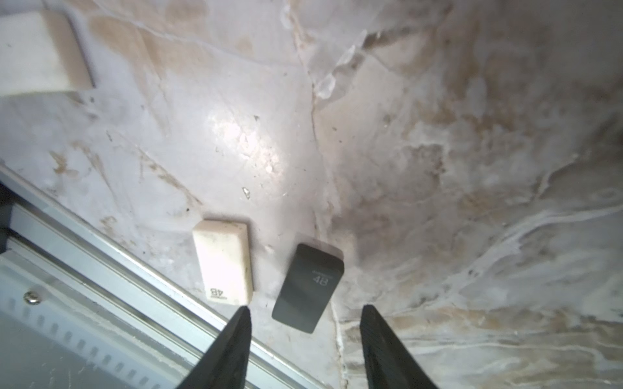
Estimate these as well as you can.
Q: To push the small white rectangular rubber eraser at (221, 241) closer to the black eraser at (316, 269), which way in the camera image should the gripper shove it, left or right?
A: Right.
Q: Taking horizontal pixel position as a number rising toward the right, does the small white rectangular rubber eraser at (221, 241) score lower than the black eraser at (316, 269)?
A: Yes.
